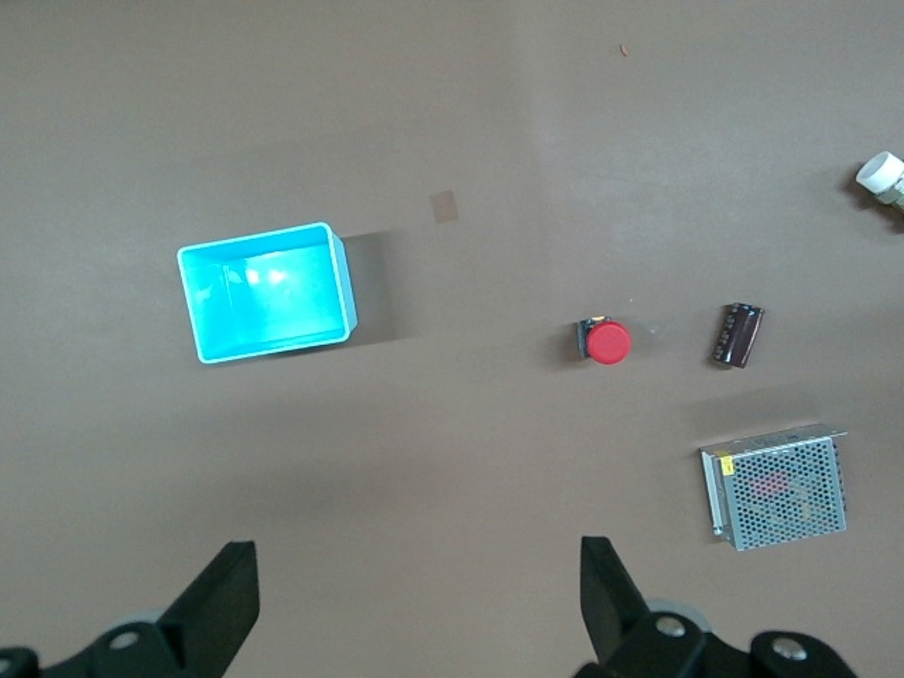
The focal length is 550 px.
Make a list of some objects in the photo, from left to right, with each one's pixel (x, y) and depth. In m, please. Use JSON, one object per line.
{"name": "blue plastic bin", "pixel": [288, 288], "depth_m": 0.563}
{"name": "red push button", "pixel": [609, 342], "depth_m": 0.485}
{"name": "metal power supply", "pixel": [767, 489], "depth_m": 0.534}

